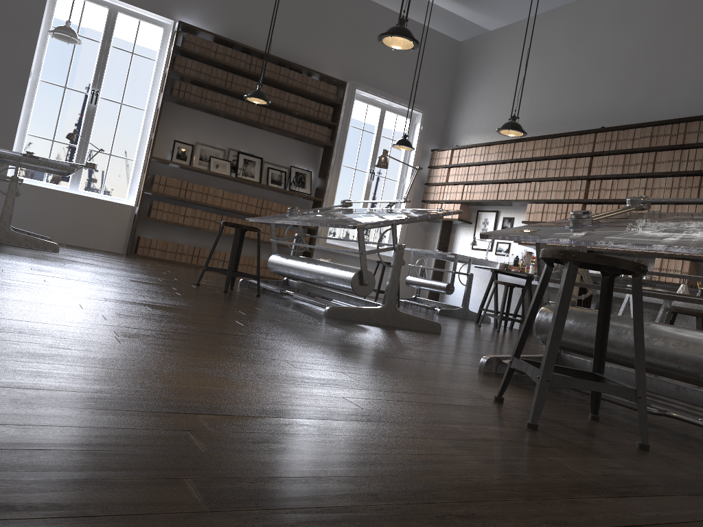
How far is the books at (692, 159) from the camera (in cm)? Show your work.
Edge pixels: (693, 148), (689, 170)
True size ≈ 21.8 cm
Size in the image = √((693 - 689)² + (170 - 148)²) = 22 px
Focal length ≈ 610 px
Depth = focal length · true size / size in the image = 610 · 21.8 / 22 = 604.5 cm
